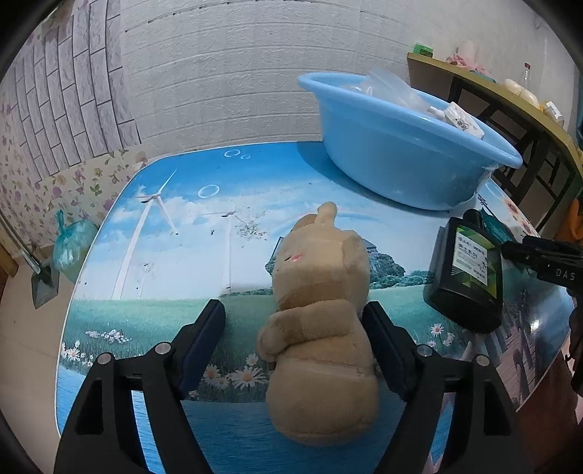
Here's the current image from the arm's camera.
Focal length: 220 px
I'm wondering how far the tan plush toy @ (321, 328) is from the point at (449, 223). Give it in cm. A rough figure will do.
15 centimetres.
Could you figure out which of the point at (212, 236) and the tan plush toy @ (321, 328) is farther away?
The point at (212, 236).
How far does the camera sit from the point at (215, 170)? Give it in cm. A rough figure will do.
23 centimetres.
Is the point at (324, 120) nearer the camera than the point at (439, 351), or is it the reverse?
The point at (439, 351).
Estimate the true distance between the point at (439, 351) and the point at (324, 120). Give it in cm. A rough figure will do.
21 centimetres.
I'd like to know the distance between the point at (212, 236) and the point at (207, 271). Give it in cm. A rough figure will do.
3 centimetres.
Quick check: how far is the point at (225, 258) from the point at (215, 170)? Give it in cm. A rough figure will do.
13 centimetres.
